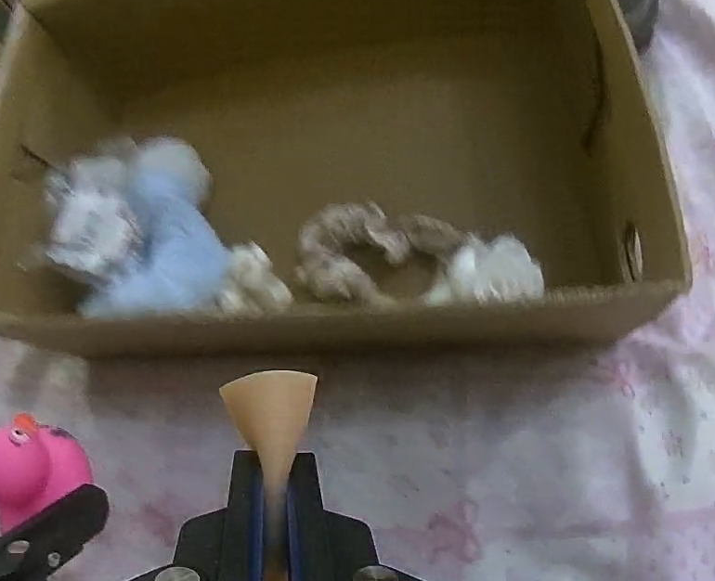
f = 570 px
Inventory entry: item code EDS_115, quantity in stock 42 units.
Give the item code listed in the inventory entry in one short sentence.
The item code is EDS_115.
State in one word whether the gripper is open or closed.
Closed
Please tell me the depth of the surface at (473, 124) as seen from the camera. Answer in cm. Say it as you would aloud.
Twenty-nine centimetres.
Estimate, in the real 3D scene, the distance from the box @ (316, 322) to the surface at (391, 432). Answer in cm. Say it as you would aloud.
Seven centimetres.
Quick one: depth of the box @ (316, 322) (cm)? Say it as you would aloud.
Eighteen centimetres.
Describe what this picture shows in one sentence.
A black gripper holds a tan, fan-shaped object in front of an open cardboard box containing several soft-looking items, on a pale pink-and-white patterned cloth.
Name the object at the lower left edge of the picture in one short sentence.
It is a pink rubber duck.
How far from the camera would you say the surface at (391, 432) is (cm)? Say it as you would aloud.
Twenty-three centimetres.
